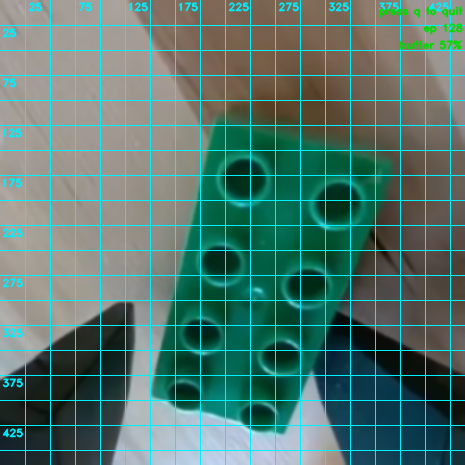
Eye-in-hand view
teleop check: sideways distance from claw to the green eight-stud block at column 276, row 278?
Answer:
0.6 cm right
